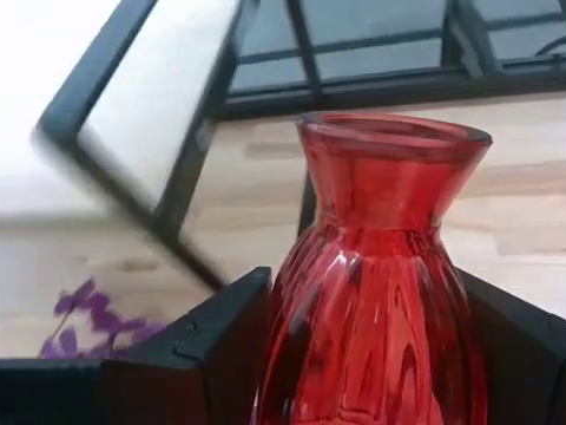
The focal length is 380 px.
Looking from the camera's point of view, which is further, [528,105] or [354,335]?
[528,105]

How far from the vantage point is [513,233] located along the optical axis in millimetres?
222

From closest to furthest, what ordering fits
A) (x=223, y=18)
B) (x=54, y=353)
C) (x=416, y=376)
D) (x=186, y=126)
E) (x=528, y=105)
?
1. (x=416, y=376)
2. (x=186, y=126)
3. (x=223, y=18)
4. (x=54, y=353)
5. (x=528, y=105)

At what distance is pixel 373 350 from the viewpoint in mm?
72

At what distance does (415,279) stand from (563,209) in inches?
8.15

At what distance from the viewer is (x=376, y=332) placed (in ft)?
0.239

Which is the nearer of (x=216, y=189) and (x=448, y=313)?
(x=448, y=313)

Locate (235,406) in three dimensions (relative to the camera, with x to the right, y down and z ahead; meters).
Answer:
(-0.009, 0.036, 0.072)

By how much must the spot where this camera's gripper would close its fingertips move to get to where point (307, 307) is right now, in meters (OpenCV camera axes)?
(-0.016, 0.001, -0.028)

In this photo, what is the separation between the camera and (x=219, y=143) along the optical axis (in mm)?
345

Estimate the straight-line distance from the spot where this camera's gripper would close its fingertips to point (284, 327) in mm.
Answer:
34

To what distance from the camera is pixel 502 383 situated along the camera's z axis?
7.0 cm

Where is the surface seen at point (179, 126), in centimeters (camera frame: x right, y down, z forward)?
(-3.3, -2.7, 12.7)

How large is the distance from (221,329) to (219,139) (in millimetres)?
296

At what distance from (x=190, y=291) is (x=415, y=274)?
0.708 feet

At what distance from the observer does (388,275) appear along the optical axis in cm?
7.6

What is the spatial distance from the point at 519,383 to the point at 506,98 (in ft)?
0.920

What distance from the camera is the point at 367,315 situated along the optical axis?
0.074 m

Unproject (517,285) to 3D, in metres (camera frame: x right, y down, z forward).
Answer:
(0.133, 0.041, 0.206)

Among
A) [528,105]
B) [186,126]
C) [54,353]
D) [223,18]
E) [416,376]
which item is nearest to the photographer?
[416,376]

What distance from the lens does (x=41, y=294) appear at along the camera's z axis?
0.305m

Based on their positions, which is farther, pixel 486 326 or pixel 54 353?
pixel 54 353

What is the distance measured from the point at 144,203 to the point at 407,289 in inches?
2.77

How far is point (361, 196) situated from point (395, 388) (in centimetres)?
3.8

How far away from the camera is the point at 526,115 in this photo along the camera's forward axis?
26.9 cm

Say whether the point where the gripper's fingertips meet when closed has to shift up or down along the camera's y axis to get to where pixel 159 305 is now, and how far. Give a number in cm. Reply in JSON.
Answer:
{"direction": "down", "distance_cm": 4.4}

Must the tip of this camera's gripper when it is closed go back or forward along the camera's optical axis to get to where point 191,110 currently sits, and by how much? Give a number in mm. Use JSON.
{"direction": "forward", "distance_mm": 24}
